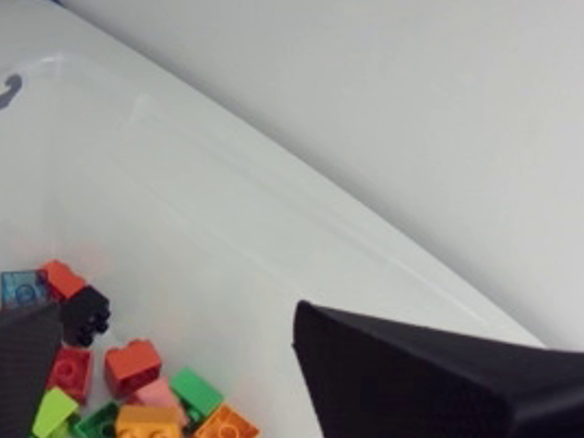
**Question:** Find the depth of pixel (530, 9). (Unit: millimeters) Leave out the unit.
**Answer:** 348

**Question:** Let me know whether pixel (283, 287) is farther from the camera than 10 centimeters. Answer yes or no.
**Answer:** Yes

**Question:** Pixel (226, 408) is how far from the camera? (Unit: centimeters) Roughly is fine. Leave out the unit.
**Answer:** 30

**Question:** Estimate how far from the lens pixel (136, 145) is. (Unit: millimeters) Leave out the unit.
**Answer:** 244

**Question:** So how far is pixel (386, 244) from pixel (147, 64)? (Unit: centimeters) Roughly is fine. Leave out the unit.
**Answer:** 37

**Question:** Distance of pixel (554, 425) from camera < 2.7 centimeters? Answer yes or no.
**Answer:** No

